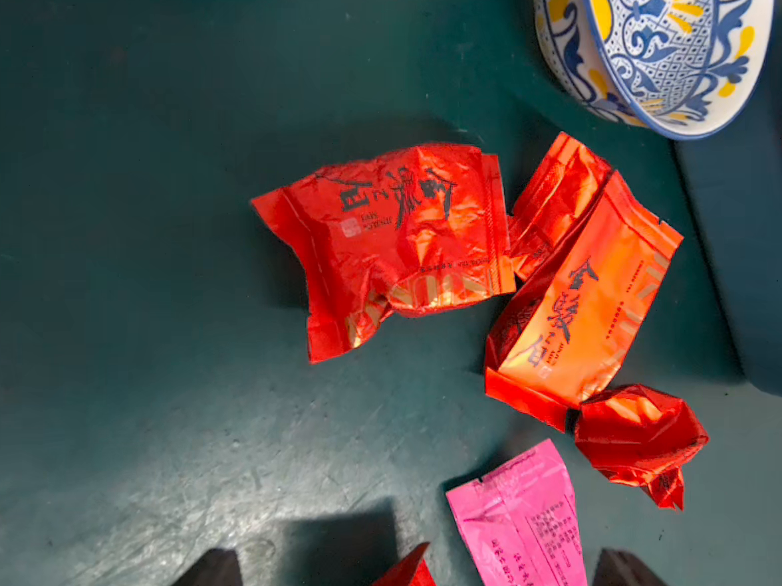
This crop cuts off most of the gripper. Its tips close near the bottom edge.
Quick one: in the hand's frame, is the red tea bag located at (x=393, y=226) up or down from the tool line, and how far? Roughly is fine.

up: 50mm

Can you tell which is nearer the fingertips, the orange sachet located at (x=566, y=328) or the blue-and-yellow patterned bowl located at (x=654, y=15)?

the orange sachet

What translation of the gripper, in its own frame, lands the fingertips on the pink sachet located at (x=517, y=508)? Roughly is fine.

right: 41mm, down: 66mm and forward: 79mm

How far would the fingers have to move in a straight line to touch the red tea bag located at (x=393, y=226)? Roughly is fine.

about 96mm

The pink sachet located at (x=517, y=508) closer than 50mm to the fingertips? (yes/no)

no

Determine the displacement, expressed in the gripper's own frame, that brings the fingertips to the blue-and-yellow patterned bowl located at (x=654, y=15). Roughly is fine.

right: 109mm, up: 116mm and forward: 187mm

